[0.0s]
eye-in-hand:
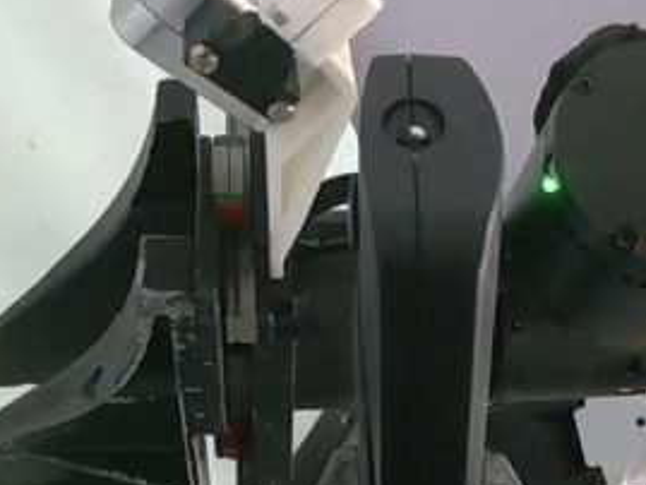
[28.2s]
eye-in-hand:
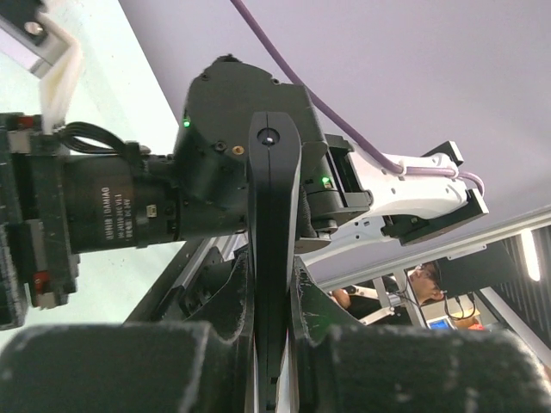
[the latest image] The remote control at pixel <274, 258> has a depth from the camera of 9.3cm.
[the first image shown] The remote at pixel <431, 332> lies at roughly 8.4cm from the camera.
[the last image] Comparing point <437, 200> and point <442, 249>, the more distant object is point <442, 249>.
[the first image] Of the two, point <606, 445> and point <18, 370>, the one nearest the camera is point <18, 370>.
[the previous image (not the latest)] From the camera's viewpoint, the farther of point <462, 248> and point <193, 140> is point <193, 140>.
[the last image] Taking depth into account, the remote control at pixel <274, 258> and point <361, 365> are 6.1cm apart.
